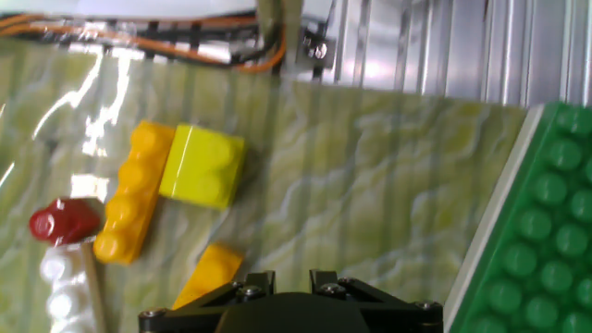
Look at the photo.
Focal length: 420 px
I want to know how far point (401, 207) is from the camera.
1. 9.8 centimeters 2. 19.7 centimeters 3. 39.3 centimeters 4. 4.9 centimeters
3.

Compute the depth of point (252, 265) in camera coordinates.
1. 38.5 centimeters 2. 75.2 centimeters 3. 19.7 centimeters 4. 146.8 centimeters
1.

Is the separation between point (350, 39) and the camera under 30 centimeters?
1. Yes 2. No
2.

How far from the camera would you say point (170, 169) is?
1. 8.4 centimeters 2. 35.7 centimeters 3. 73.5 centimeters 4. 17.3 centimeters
2.

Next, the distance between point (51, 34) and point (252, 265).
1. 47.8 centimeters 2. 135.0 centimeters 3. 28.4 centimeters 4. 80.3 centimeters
3.

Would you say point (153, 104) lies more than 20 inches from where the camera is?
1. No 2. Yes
1.

